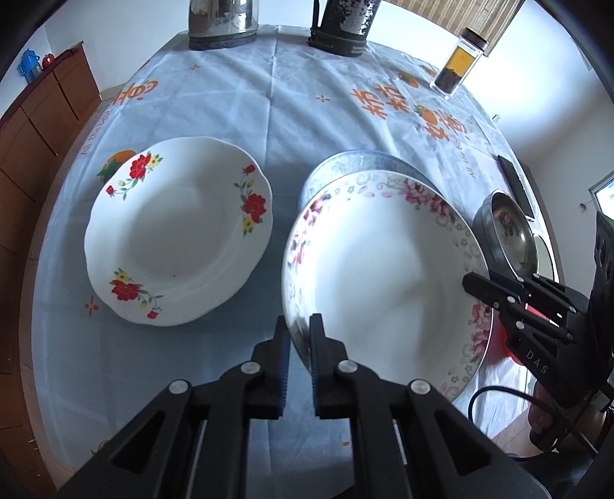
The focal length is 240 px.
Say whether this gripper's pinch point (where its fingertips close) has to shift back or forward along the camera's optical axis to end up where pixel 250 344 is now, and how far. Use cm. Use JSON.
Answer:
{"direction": "forward", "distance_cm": 4.7}

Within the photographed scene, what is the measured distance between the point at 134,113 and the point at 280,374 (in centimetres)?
38.8

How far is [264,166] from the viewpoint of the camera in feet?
0.753

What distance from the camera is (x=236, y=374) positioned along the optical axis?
74mm

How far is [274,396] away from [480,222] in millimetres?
285

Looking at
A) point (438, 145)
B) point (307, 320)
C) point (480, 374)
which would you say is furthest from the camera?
point (438, 145)

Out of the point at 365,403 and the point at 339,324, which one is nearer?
the point at 365,403

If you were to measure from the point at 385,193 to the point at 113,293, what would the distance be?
231mm

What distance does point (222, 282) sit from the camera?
167 mm

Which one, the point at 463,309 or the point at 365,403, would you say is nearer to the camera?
the point at 365,403

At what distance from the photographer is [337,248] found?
16.0cm

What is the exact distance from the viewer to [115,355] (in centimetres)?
15.0

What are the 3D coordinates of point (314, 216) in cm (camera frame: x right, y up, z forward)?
(0.9, 2.8, 14.3)

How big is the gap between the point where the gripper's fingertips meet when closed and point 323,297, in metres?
0.027

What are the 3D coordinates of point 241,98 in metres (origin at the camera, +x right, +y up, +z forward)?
(-0.081, 0.227, 0.261)

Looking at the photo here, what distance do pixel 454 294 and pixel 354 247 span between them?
0.100 meters

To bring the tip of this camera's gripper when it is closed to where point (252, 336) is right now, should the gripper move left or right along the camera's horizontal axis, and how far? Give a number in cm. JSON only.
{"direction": "left", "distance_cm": 3.8}

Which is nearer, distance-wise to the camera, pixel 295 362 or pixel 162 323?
pixel 162 323

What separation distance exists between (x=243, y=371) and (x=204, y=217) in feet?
0.528

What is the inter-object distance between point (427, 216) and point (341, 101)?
0.239 metres

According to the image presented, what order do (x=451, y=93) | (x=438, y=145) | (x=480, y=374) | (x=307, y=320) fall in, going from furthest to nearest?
1. (x=451, y=93)
2. (x=438, y=145)
3. (x=480, y=374)
4. (x=307, y=320)

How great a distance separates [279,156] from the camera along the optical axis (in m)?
0.237

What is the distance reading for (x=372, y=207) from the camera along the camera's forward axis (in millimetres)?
170

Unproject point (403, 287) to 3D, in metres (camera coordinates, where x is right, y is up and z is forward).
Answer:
(0.079, -0.019, 0.166)

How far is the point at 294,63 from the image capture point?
31.5cm

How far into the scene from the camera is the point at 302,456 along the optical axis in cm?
15.3

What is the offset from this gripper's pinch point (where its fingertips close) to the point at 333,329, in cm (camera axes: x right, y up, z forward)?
(2.2, -0.9, 1.5)
